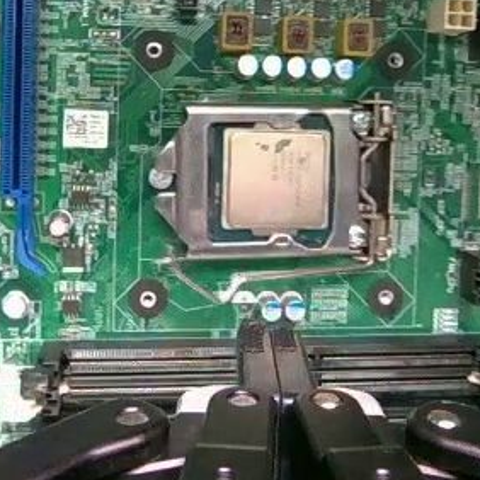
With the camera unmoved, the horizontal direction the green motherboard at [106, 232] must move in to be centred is right.
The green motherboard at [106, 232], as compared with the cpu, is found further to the left in the image.
